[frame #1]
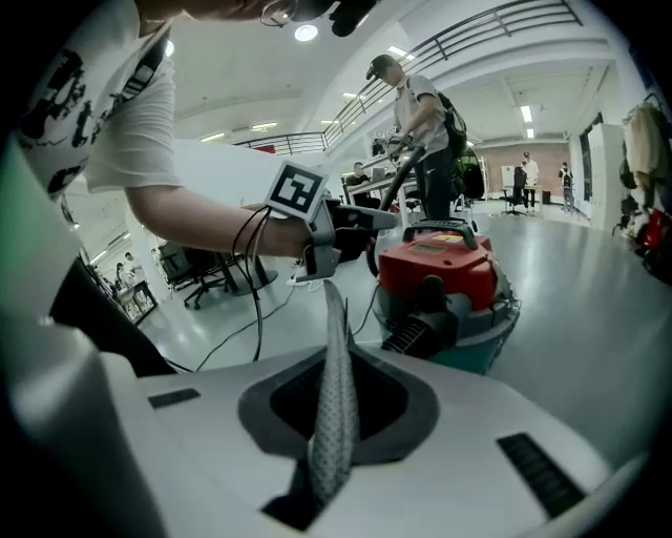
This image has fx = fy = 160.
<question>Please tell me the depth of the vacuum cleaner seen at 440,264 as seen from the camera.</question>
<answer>The camera sees the vacuum cleaner seen at 440,264 at a depth of 20.5 cm.</answer>
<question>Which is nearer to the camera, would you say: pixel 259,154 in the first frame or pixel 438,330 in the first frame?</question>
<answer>Of pixel 438,330 in the first frame and pixel 259,154 in the first frame, the one nearer the lens is pixel 438,330 in the first frame.</answer>
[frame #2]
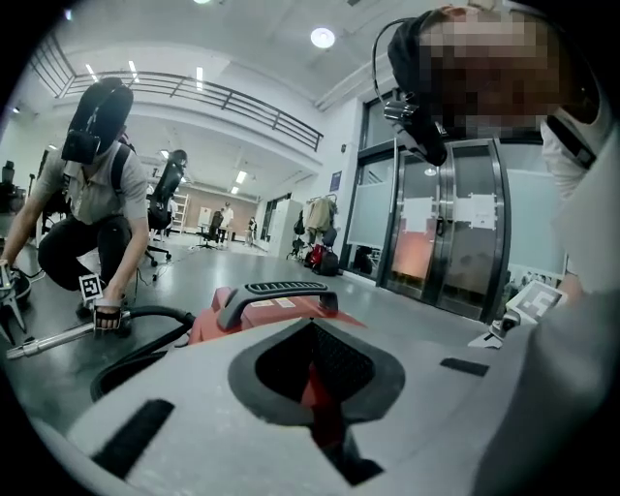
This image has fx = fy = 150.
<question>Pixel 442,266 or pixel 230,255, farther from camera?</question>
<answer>In terms of distance to the camera, between pixel 442,266 and pixel 230,255 the larger belongs to pixel 230,255.</answer>
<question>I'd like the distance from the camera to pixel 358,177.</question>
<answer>Relative to the camera, pixel 358,177 sits at a depth of 304.8 cm.</answer>
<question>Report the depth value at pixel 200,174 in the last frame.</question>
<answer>Pixel 200,174 in the last frame sits 500.6 cm from the camera.</answer>
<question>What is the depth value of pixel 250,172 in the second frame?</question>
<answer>The depth at pixel 250,172 in the second frame is 481.7 cm.</answer>
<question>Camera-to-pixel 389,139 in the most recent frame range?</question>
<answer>The depth of pixel 389,139 in the most recent frame is 249.8 cm.</answer>
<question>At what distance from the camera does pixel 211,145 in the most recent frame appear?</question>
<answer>In camera coordinates, pixel 211,145 in the most recent frame has a depth of 281.6 cm.</answer>
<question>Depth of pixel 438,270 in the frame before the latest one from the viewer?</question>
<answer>Pixel 438,270 in the frame before the latest one is at a depth of 20.1 cm.</answer>
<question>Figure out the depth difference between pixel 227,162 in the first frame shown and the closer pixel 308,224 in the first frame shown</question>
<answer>Pixel 227,162 in the first frame shown is more remote from the camera than pixel 308,224 in the first frame shown by 258.4 cm.</answer>
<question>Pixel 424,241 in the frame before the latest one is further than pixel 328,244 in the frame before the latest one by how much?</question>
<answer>The extra depth of pixel 424,241 in the frame before the latest one over pixel 328,244 in the frame before the latest one is 9.1 cm.</answer>
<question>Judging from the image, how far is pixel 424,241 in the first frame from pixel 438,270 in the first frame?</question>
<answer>In the real scene, pixel 424,241 in the first frame and pixel 438,270 in the first frame are separated by 13.7 cm, point to point.</answer>
